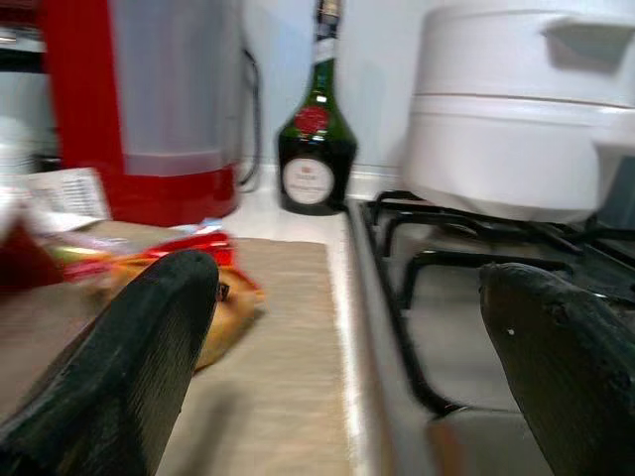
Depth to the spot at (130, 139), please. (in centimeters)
Approximately 35.4 cm
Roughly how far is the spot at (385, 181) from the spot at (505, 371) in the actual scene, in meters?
Approximately 0.486 m
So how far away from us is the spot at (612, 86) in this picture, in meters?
Approximately 0.293 m
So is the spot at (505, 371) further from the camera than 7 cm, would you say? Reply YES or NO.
YES
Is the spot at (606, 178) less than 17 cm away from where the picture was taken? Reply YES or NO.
NO
